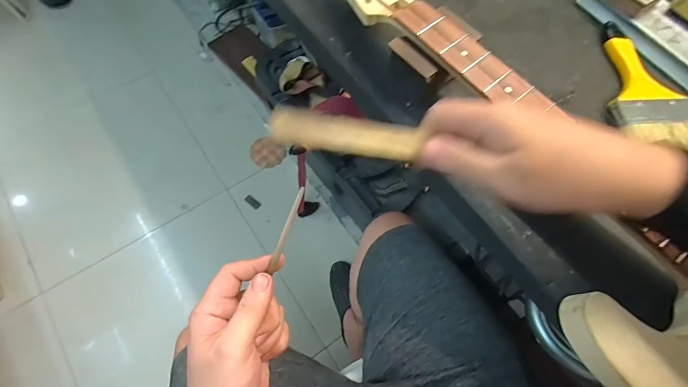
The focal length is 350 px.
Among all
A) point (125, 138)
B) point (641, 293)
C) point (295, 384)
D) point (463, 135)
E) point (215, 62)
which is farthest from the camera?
point (215, 62)

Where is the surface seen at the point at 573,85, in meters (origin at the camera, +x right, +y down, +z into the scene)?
(0.292, -0.137, 0.450)

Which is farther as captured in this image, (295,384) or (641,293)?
(295,384)

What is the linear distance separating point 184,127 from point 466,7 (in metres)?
1.105

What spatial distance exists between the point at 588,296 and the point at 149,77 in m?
1.526

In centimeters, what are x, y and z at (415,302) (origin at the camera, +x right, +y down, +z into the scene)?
(10.4, 15.9, 51.4)

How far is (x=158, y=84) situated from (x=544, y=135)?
1.451 meters

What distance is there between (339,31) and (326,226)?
74.9 centimetres

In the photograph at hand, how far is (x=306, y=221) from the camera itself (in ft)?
3.769

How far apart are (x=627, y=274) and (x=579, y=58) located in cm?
28.2

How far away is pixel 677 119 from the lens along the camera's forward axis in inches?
16.46

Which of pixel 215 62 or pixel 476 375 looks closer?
pixel 476 375

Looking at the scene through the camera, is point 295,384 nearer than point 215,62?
Yes

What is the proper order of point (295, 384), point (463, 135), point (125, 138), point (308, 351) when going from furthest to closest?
point (125, 138), point (308, 351), point (295, 384), point (463, 135)

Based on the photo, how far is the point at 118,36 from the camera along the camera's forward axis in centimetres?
144.0

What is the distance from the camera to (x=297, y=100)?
0.871m

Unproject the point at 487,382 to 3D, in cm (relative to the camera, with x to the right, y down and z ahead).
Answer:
(17.9, 23.6, 44.0)

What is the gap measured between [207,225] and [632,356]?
1080 millimetres

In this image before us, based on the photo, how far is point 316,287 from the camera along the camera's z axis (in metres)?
1.065

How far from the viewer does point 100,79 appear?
1345 mm

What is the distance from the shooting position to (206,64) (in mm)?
1400

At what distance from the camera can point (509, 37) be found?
1.601ft

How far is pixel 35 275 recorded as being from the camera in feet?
3.538
